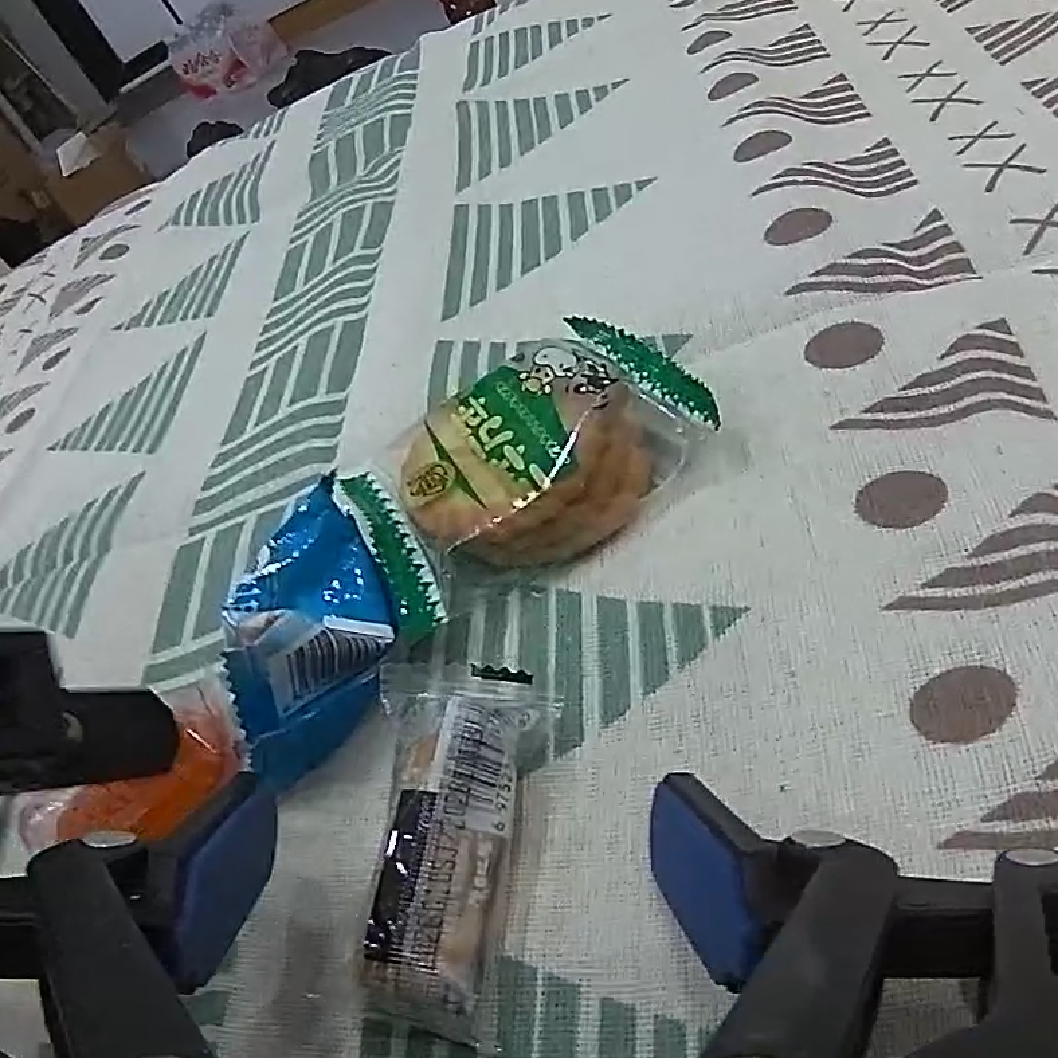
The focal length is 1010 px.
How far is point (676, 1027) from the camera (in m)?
0.13
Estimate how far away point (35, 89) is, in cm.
282.1
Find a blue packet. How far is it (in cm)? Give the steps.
Position in the image: (337, 586)
Opposite edges: (244, 573), (378, 678)
Size in pixels = √((378 - 244)² + (678 - 573)²) = 170 px
Actual size ≈ 3.4 cm
Depth = focal length × actual size / size in pixels = 1010 × 3.4 / 170 = 20.2 cm
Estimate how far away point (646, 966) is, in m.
0.14
